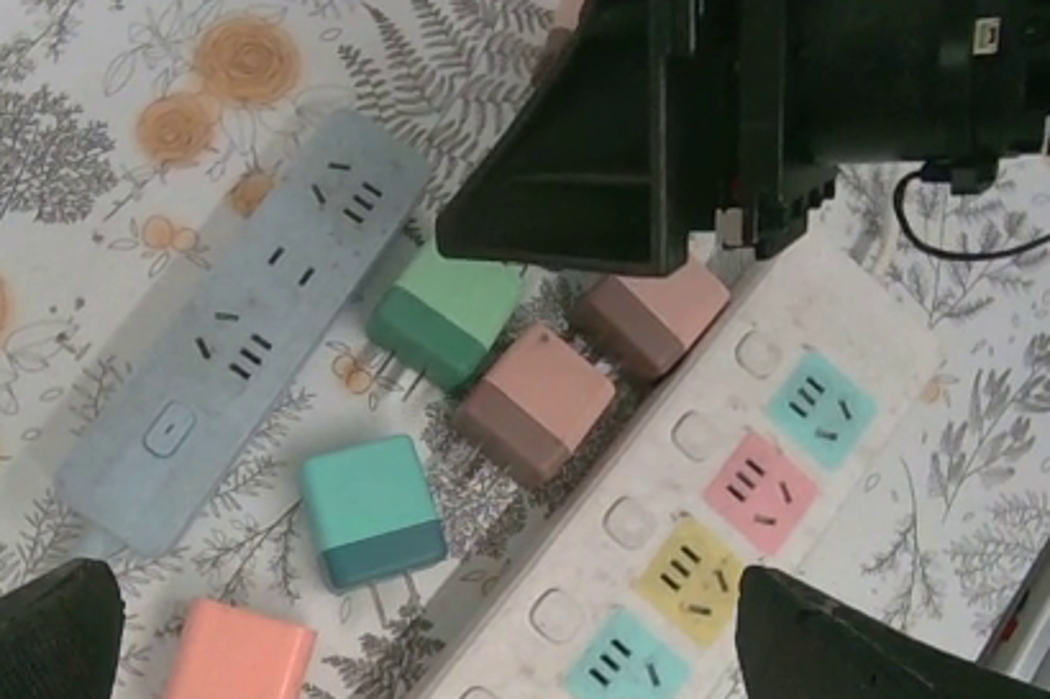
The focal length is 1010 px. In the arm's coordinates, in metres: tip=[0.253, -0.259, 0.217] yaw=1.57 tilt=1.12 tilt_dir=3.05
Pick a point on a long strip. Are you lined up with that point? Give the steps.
Long strip: at (626, 674)
Spot straight below the gripper: (325, 655)
Gap right in the picture ≈ 0.099 m
Gap up in the picture ≈ -0.007 m
Picture right, in the arm's axes = (cos(yaw), sin(yaw)) = (cos(1.57), sin(1.57)) = (0.001, 1.000)
Picture up, in the arm's axes = (-sin(yaw), cos(yaw)) = (-1.000, 0.001)
Move = gap right × picture right + gap up × picture up = 0.099 × (0.001, 1.000) + (-0.007) × (-1.000, 0.001) = (0.007, 0.099) m
Goal = tip + move = (0.253, -0.259) + (0.007, 0.099) = (0.260, -0.160) m
Length of the move = √(0.007² + 0.099²) = 0.099 m
Lined up (within 0.02 m)? 0.099 ≥ 0.02, so no
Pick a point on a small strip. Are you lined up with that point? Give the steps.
Small strip: at (247, 329)
Spot straight below the gripper: (325, 655)
Gap right in the picture ≈ -0.031 m
Gap up in the picture ≈ 0.107 m
Picture right, in the arm's axes = (cos(yaw), sin(yaw)) = (cos(1.57), sin(1.57)) = (0.001, 1.000)
Picture up, in the arm's axes = (-sin(yaw), cos(yaw)) = (-1.000, 0.001)
Move = gap right × picture right + gap up × picture up = -0.031 × (0.001, 1.000) + 0.107 × (-1.000, 0.001) = (-0.107, -0.031) m
Goal = tip + move = (0.253, -0.259) + (-0.107, -0.031) = (0.146, -0.290) m
Length of the move = √((-0.107)² + (-0.031)²) = 0.111 m
Lined up (within 0.02 m)? 0.111 ≥ 0.02, so no
